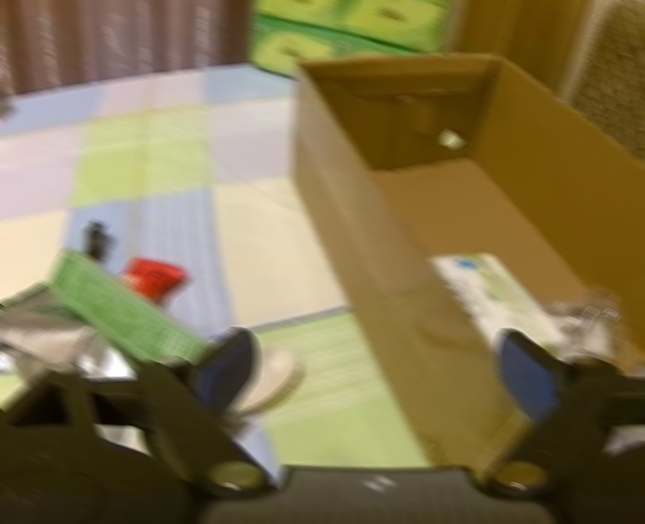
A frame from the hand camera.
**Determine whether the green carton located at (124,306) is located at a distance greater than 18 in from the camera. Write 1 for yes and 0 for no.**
0

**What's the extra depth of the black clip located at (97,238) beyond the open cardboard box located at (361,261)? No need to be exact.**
roughly 3 in

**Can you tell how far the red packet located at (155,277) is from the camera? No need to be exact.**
roughly 14 in

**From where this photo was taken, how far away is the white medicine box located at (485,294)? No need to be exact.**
roughly 13 in

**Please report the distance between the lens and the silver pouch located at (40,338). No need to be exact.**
roughly 10 in

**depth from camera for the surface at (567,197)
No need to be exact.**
roughly 15 in

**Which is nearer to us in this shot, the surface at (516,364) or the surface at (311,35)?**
the surface at (516,364)

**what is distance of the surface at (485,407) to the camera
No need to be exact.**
roughly 8 in

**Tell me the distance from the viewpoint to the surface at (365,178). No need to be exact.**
roughly 11 in

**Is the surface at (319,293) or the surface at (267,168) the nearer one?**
the surface at (319,293)

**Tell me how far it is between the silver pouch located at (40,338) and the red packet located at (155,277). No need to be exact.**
roughly 4 in

